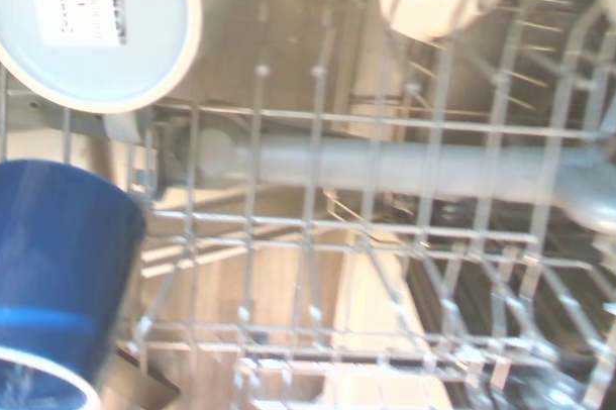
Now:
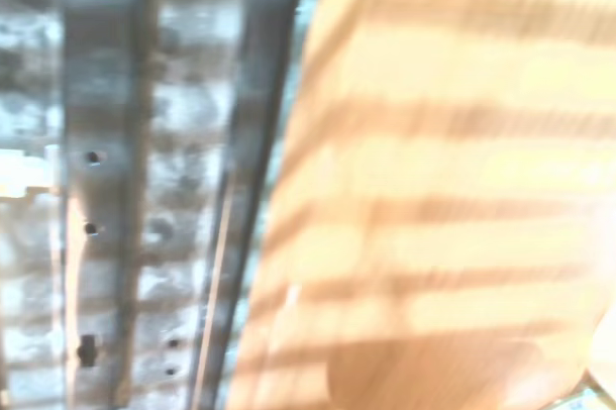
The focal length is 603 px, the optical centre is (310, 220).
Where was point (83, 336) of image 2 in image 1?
out of view
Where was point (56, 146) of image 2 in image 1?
out of view
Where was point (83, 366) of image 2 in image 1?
out of view
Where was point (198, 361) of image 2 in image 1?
out of view
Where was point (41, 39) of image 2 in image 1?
out of view
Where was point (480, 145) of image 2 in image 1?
out of view
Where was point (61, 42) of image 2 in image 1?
out of view
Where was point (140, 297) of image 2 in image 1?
out of view
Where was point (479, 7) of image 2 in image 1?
out of view
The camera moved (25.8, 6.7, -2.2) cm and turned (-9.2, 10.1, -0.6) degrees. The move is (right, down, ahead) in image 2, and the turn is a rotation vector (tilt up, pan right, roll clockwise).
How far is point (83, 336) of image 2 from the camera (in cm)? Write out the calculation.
In image 1: out of view, so can't triangulate
Depth: about 27.1 cm
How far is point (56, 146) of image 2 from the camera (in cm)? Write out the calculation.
In image 1: out of view, so can't triangulate
Depth: about 21.8 cm
